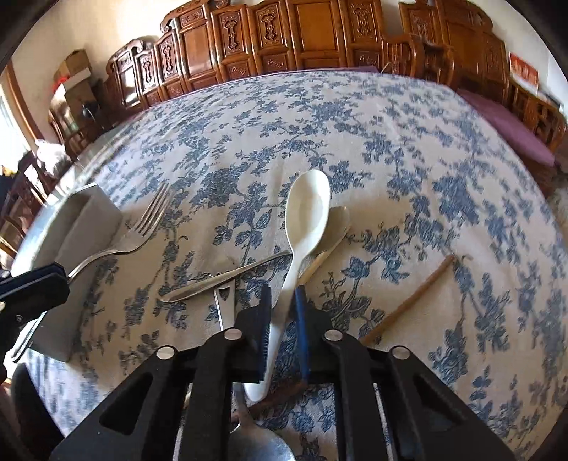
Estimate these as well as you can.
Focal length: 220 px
Question: So how far away from us is the white spoon at pixel (302, 227) in this picture? A rough figure will do. Reply in plain English.
Answer: Roughly 0.15 m from the viewpoint.

Question: How much distance separates the camera from pixel (356, 135)? A rough figure will do. Reply in plain English.
Answer: Estimated at 0.22 m.

Question: What's the 3D distance the white spoon at pixel (302, 227) to pixel (195, 231)? A rough figure will do. Reply in plain English.
Answer: It's about 0.09 m.

Question: Which has the larger depth value, pixel (384, 317) or pixel (435, 211)? Reply in plain English.
Answer: I'd go with pixel (435, 211).

Question: Which one is closer up, pixel (245, 203) or pixel (105, 189)? Reply in plain English.
Answer: Pixel (245, 203) is nearer the lens.

Question: Of the two, pixel (359, 70) and pixel (195, 231), which one is farther back? Reply in plain English.
Answer: Farther: pixel (359, 70)

